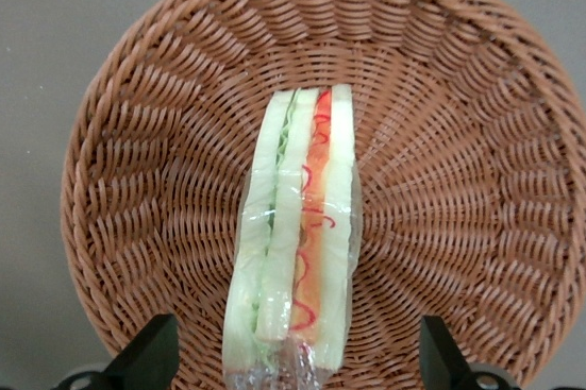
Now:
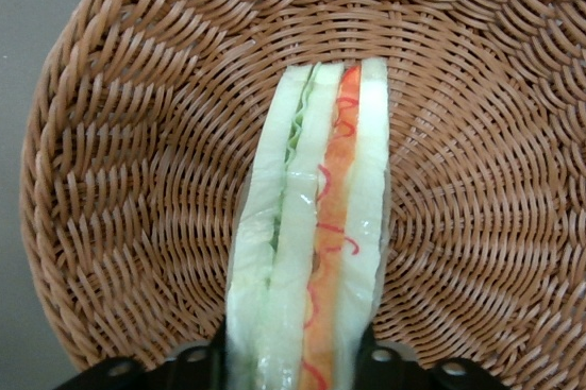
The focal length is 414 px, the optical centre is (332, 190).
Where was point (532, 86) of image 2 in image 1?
[467, 105]
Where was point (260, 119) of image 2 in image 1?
[252, 134]
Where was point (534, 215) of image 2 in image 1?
[474, 207]
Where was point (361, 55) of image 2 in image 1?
[331, 83]
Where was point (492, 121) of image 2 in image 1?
[436, 133]
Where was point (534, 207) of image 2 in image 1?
[473, 201]
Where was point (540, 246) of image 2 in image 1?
[481, 232]
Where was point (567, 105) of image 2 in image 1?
[493, 119]
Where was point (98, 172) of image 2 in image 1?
[121, 179]
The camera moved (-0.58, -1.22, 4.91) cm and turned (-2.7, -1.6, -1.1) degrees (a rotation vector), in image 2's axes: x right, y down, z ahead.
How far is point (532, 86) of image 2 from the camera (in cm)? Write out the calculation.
Same point in image 1: (467, 105)
Lens distortion: small
Without the rotation = (467, 105) rotated by (2.7, 1.6, 1.1) degrees = (483, 86)
Disparity in x = 483 − 532 = -49 px
Pixels from centre = 483 − 332 = 151 px
Depth = (focal length × move right − pixels from centre × move ahead) / disparity = (414 × (-0.58) − 151 × 4.91) / (-49) = (-240.12 − 741.41) / (-49) = -981.53 / (-49) = 20.0 cm
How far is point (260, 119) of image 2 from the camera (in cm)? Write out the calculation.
Same point in image 1: (252, 134)
Lens distortion: small
Without the rotation = (252, 134) rotated by (2.7, 1.6, 1.1) degrees = (265, 113)
Disparity in y = 113 − 119 = -6 px, too small to triangulate
Depth ≈ 20.6 cm
